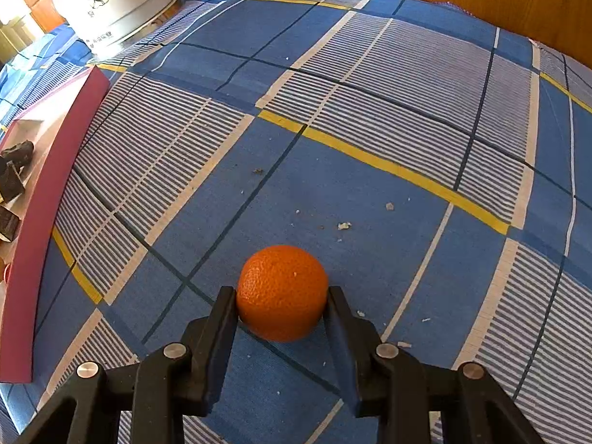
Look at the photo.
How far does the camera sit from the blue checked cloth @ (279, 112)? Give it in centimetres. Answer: around 18.2 centimetres
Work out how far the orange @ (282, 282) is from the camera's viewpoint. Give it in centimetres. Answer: around 10.5 centimetres
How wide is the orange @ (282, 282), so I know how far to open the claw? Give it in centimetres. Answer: around 3.4 centimetres
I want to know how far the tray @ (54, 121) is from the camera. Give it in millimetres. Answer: around 265 millimetres
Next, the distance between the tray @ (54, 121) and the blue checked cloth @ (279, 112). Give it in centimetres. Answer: around 28.4 centimetres
